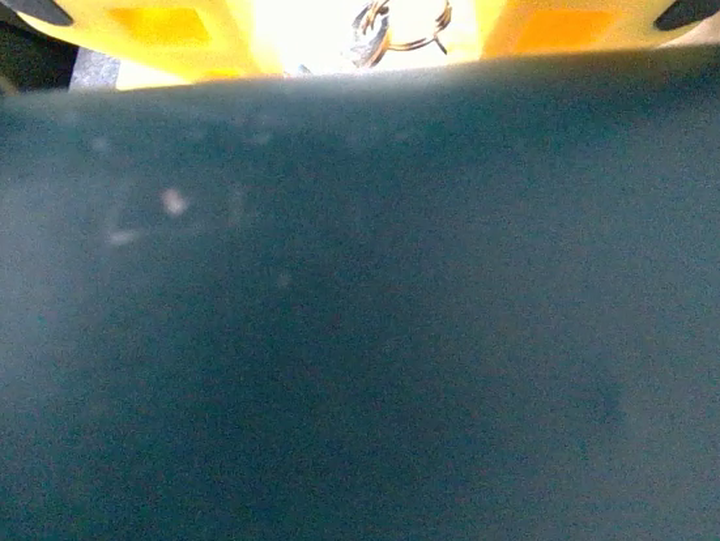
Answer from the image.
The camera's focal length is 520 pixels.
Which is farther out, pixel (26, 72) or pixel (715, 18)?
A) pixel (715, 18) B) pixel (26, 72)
B
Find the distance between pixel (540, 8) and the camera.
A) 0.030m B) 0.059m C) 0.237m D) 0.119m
B
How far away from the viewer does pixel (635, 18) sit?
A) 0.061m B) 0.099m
A
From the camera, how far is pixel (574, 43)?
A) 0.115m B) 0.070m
B
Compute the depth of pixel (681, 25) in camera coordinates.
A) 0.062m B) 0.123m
A
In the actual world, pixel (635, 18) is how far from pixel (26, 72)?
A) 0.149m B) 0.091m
A
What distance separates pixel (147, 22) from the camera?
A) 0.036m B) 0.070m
B
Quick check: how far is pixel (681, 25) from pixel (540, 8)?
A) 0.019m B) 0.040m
A
